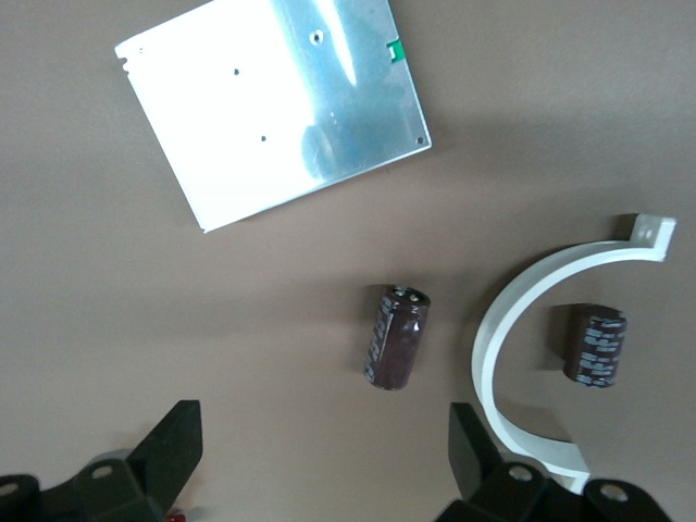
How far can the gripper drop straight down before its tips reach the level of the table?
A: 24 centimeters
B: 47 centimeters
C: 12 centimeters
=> C
